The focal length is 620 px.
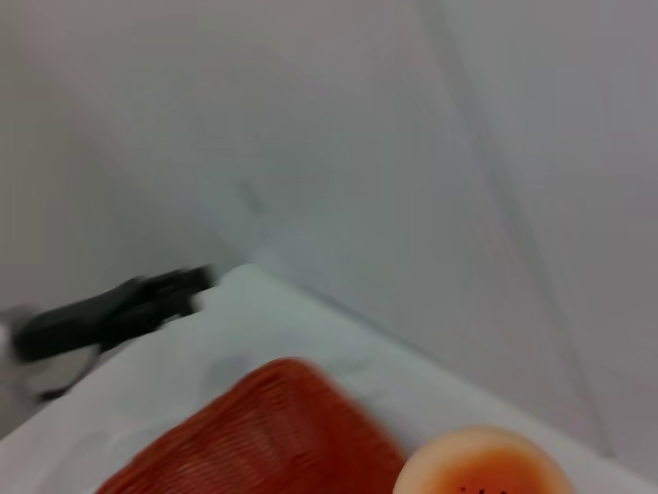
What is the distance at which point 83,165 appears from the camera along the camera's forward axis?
103.0cm

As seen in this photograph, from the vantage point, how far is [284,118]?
48.8cm

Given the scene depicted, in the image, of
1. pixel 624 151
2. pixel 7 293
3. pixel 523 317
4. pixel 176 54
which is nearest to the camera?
pixel 624 151

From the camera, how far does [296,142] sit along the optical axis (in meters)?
0.499

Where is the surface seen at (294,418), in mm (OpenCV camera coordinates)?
(-33, 136, 501)

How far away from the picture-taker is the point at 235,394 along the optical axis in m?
0.500

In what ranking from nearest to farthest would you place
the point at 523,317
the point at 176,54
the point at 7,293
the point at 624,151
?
the point at 624,151
the point at 523,317
the point at 176,54
the point at 7,293

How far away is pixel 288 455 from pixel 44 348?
0.223 m

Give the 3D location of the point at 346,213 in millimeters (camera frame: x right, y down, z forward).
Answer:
(9, -29, 510)

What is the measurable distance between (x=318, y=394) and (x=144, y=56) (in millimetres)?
401

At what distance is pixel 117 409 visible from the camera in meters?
0.738

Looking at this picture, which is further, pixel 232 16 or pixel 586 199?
pixel 232 16

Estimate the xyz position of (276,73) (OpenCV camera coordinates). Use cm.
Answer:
(-4.4, -12.7, 45.5)

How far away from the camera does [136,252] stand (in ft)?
3.651

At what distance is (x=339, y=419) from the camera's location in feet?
1.457

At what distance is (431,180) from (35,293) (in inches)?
33.18

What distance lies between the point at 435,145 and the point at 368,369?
0.287 meters

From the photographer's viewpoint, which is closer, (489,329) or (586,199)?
(586,199)

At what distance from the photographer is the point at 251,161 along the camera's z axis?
0.604m

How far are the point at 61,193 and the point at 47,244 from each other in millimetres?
84

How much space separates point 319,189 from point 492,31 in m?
0.267

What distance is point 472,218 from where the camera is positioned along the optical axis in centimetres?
37.4

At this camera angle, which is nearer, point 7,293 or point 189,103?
point 189,103
